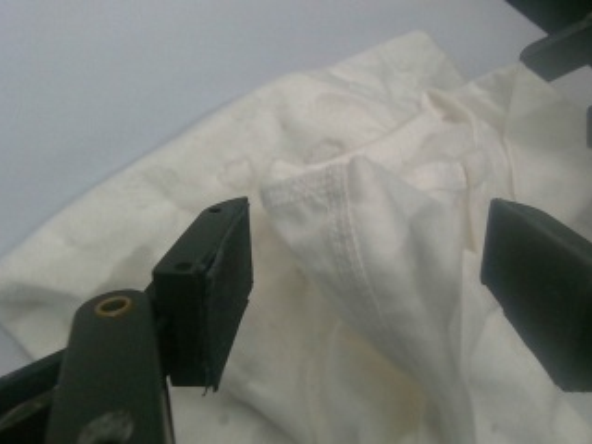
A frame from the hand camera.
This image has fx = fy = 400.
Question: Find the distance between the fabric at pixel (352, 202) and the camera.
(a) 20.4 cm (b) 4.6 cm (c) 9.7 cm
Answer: (c) 9.7 cm

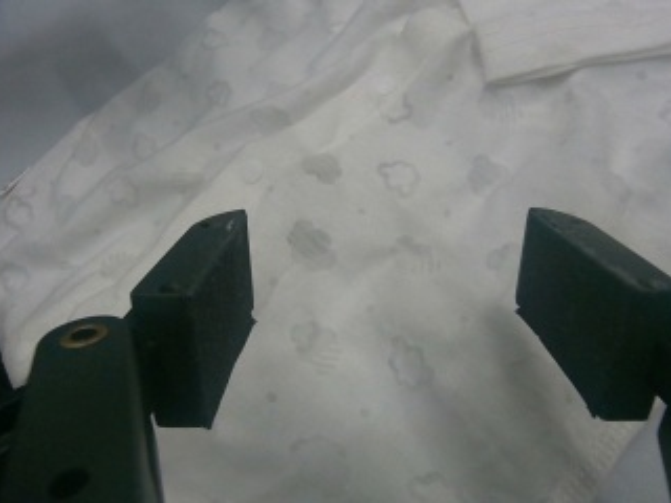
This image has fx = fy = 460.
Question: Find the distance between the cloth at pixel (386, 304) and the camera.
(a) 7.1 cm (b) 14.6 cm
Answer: (b) 14.6 cm

